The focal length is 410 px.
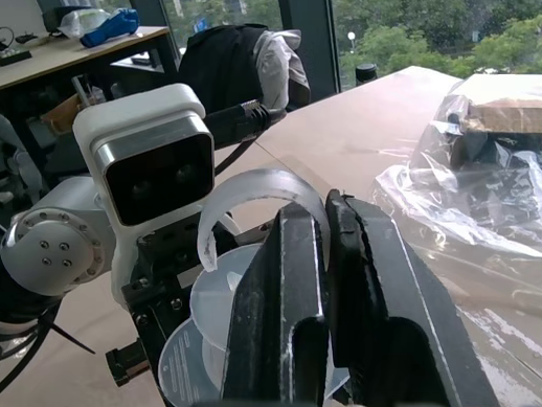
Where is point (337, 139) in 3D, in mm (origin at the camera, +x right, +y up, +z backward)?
(88, 85, -551)

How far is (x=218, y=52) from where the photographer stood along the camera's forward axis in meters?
0.946

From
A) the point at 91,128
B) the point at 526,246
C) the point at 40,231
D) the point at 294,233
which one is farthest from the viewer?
the point at 526,246

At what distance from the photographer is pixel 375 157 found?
49.1cm

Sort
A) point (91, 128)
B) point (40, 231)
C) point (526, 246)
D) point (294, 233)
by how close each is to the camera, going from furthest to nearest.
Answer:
1. point (526, 246)
2. point (40, 231)
3. point (91, 128)
4. point (294, 233)

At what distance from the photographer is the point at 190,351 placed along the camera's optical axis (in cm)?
14.8

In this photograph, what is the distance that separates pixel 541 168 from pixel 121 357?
35.6cm

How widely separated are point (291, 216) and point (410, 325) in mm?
30

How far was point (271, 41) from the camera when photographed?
0.871 metres

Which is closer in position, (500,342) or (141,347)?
(141,347)

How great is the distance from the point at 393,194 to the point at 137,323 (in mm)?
295

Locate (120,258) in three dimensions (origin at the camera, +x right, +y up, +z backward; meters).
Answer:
(-0.067, -0.025, -0.187)

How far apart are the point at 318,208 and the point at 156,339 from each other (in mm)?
108

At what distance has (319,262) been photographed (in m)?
0.069

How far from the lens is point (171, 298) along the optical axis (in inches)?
6.71

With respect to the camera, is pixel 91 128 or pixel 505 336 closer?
pixel 91 128

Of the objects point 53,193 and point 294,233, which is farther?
point 53,193

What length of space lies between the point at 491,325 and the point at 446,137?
188 mm

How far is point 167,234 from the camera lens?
7.16 inches

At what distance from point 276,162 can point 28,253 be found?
35.3 cm

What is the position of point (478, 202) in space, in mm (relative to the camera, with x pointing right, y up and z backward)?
(179, 1, -356)

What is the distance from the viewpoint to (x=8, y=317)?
0.272 meters

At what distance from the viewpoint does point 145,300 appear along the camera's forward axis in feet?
0.563
